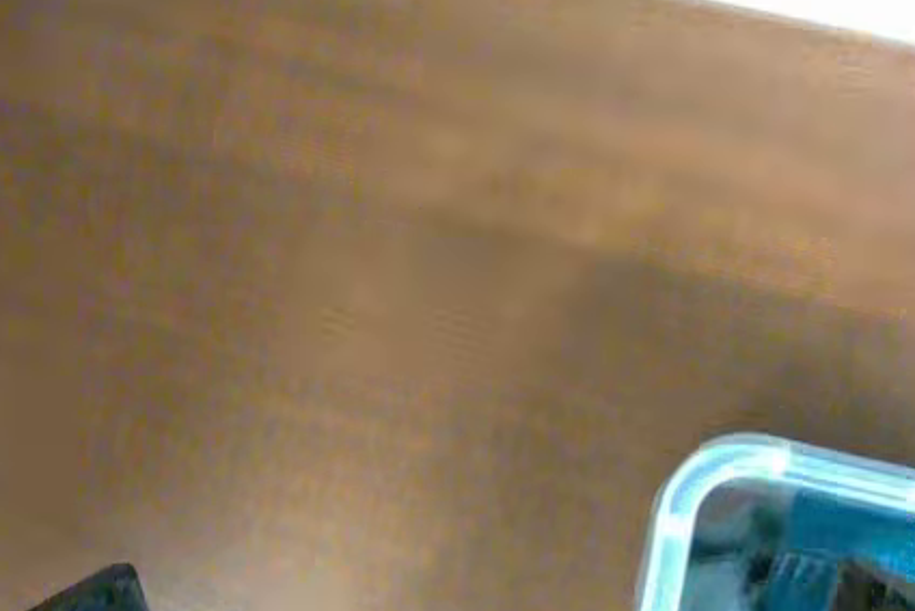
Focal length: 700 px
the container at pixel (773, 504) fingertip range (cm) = 23.0
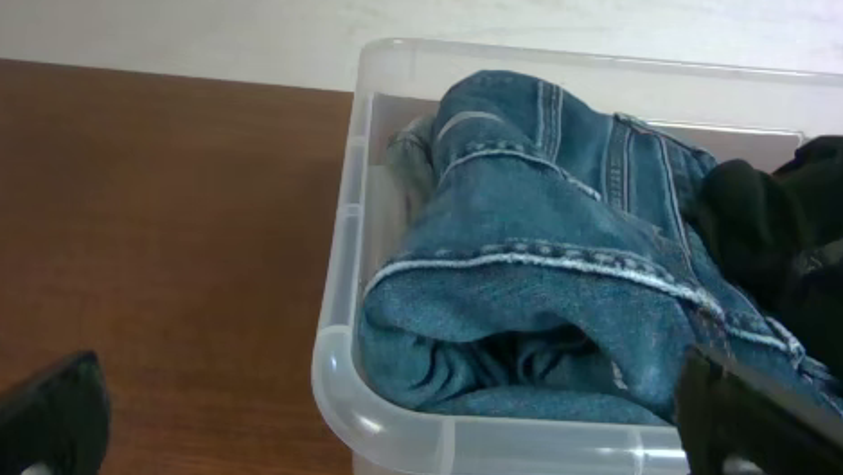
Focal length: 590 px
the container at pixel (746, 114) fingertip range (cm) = 36.4
